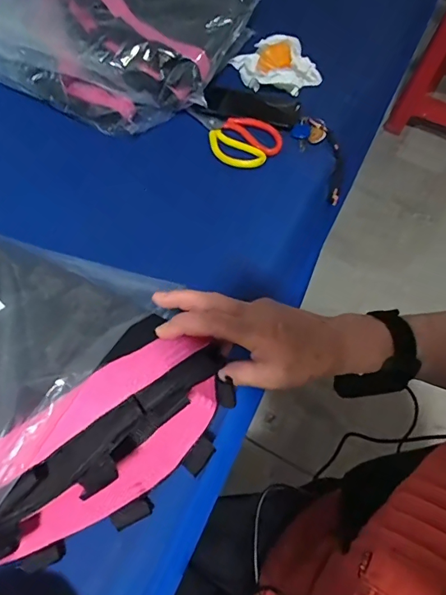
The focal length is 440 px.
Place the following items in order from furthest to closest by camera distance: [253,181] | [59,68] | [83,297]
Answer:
[253,181], [59,68], [83,297]

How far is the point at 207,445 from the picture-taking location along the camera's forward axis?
0.416 m

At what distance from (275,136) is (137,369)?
1.610 ft

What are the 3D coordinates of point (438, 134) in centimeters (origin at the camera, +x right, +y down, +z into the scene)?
(88.7, -67.4, 181.6)

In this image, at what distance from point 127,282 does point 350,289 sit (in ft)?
3.706

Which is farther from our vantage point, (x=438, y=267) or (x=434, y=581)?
(x=438, y=267)

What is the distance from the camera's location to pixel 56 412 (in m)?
0.333

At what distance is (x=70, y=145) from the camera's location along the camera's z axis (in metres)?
0.855

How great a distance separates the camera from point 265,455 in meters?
1.155

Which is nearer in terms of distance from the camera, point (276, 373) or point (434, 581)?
point (434, 581)

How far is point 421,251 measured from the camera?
5.510ft

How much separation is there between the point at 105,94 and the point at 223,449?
55.1 cm

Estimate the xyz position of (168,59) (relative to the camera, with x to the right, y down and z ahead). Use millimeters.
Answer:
(-84, -365, 651)

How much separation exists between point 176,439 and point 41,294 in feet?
0.618

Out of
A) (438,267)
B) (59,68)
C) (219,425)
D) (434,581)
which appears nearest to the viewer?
(434,581)

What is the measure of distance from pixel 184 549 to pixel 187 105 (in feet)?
2.046

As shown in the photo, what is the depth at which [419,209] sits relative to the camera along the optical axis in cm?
166.7

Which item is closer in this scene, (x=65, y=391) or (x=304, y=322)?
(x=65, y=391)

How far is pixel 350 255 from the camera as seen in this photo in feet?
4.843

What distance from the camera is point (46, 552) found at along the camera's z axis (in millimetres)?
369

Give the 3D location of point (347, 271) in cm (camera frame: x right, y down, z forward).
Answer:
(40.4, -8.5, 144.4)

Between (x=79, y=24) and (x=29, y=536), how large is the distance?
782 mm

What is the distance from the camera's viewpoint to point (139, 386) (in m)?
0.343
